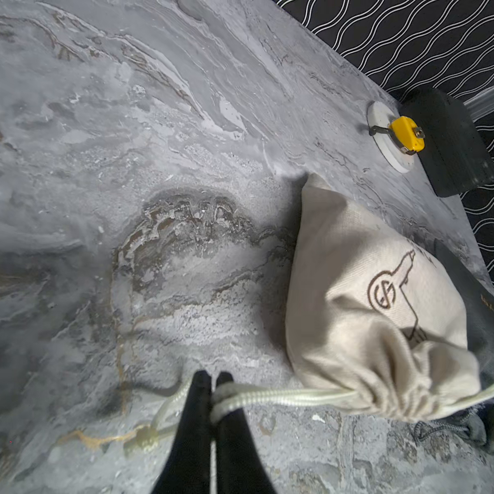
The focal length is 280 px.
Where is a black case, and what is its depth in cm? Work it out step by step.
Location: (459, 167)
Opposite edges: (424, 88), (469, 189)
Span in the image = sqrt((469 - 424)^2 + (189 - 88)^2) = 111 px
Real span ≈ 19.4 cm
Depth = focal length * real span / span in the image = 280 * 19.4 / 111 = 48.9 cm
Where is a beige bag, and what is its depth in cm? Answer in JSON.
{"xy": [374, 314], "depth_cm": 17.9}
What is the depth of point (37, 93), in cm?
16.3
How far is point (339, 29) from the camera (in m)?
0.438
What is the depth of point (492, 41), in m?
0.514
